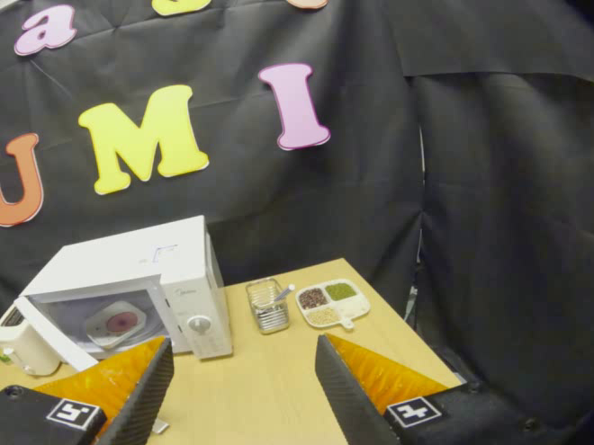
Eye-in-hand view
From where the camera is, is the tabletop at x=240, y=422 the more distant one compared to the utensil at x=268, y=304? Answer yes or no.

no

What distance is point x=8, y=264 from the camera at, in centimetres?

59.5 cm

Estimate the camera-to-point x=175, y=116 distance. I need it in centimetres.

71.4 cm

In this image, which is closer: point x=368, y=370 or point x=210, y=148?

point x=368, y=370

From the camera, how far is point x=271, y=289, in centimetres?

67.5 cm

